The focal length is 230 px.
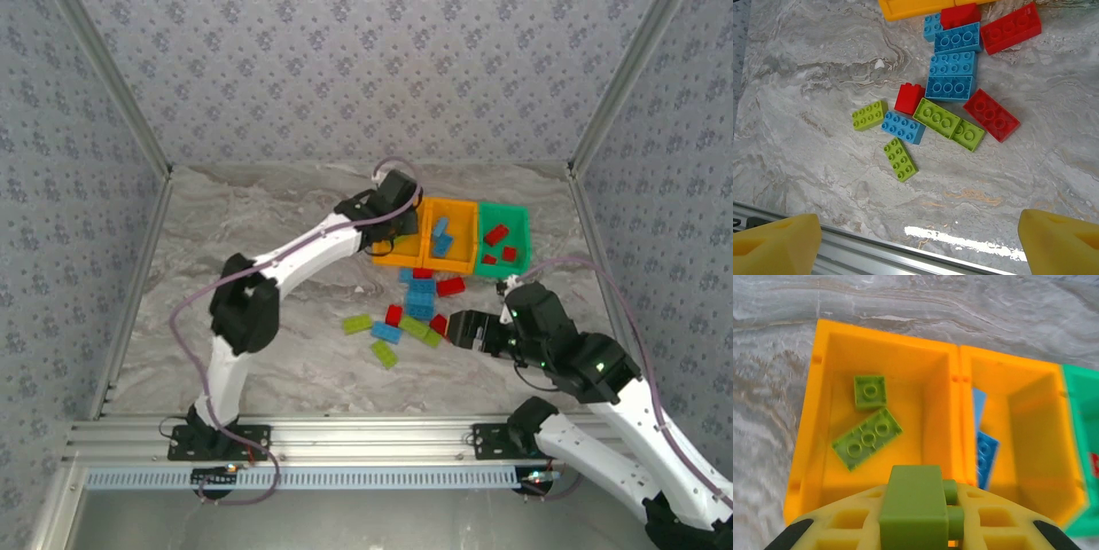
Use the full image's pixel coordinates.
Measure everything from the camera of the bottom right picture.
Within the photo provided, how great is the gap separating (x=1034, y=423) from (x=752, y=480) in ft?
0.947

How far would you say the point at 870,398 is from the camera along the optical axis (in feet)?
0.732

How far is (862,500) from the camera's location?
0.246 ft

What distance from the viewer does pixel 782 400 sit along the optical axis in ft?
0.726

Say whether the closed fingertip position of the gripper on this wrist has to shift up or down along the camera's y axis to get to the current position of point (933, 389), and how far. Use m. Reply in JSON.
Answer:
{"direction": "up", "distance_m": 0.058}

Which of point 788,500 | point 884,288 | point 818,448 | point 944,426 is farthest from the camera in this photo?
point 884,288

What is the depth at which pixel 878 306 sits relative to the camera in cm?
28.2

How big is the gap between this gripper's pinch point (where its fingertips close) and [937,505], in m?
0.028

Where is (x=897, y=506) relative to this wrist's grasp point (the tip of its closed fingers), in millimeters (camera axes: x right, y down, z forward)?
(-8, -7, -27)

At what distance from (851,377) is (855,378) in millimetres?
18

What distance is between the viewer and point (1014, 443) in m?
0.280

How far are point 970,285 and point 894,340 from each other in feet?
0.747

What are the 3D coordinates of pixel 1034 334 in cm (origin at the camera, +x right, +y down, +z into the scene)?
(18.4, -12.5, 35.3)

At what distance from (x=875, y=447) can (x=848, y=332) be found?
10.3 centimetres

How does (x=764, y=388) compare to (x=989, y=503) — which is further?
(x=764, y=388)

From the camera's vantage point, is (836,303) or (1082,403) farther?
(1082,403)

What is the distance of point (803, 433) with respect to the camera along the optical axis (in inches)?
5.83

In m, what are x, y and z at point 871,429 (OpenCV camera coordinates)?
(-0.045, 0.016, 0.216)

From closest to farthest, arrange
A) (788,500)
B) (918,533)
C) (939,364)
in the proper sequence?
(918,533) < (788,500) < (939,364)

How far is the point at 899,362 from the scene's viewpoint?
213 millimetres

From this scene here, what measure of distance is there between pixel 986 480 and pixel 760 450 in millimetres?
222

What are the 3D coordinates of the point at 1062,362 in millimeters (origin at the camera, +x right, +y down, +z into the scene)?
(230, -80, 355)

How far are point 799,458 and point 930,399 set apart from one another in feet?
0.430

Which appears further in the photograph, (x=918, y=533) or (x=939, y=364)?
(x=939, y=364)

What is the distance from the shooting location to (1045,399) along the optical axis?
0.240 meters

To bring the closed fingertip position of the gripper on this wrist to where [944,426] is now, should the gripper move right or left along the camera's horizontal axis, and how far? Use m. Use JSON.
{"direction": "right", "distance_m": 0.021}

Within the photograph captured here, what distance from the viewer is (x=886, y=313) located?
283 mm
